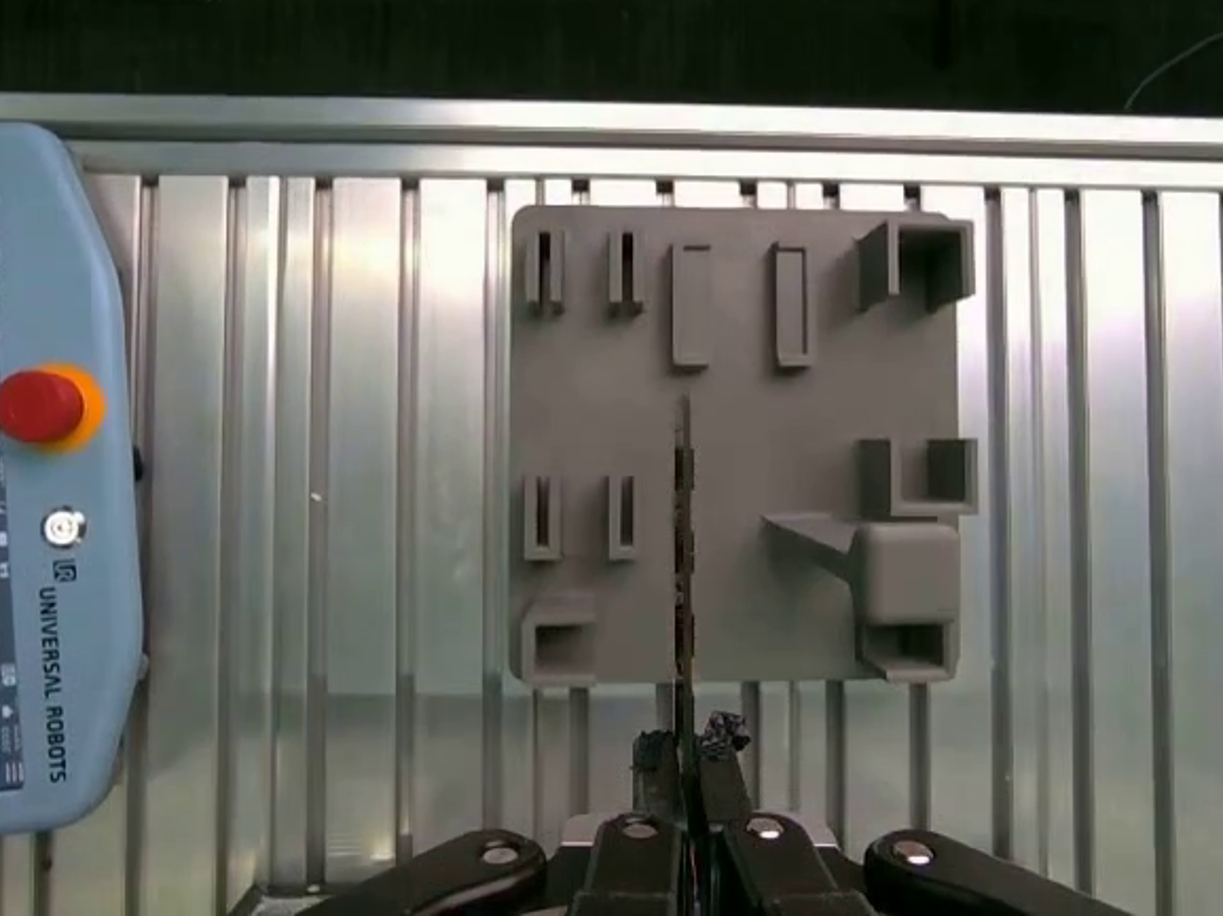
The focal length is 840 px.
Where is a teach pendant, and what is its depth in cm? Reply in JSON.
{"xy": [41, 474], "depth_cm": 34.3}
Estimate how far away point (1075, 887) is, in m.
0.39
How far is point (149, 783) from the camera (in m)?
0.37
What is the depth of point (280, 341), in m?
0.38
